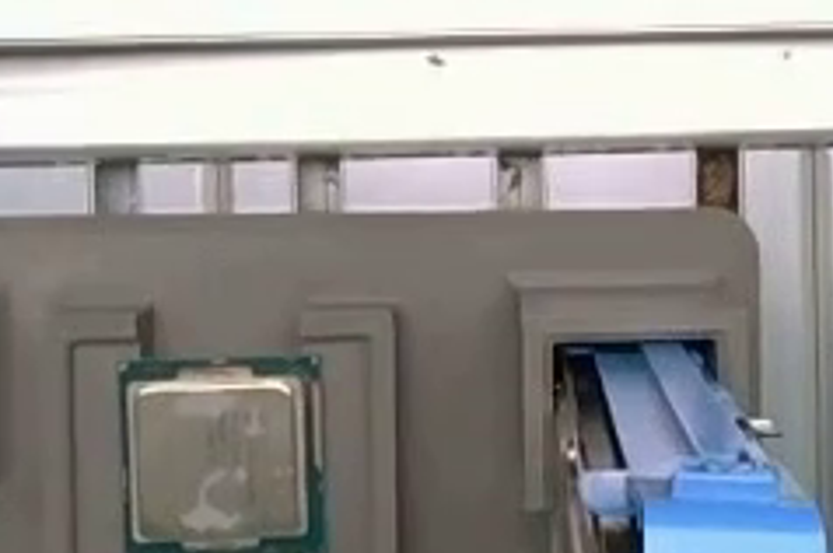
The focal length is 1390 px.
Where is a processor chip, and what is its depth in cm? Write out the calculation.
Location: (218, 432)
Edge pixels: (128, 462), (317, 456)
Span in the image = sqrt((317 - 128)**2 + (462 - 456)**2) = 189 px
Actual span ~ 3.5 cm
Distance from the camera = focal length * actual span / span in the image = 1390 * 3.5 / 189 = 25.7 cm
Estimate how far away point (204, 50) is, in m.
0.275
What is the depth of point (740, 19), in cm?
28.1
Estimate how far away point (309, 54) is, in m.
0.276
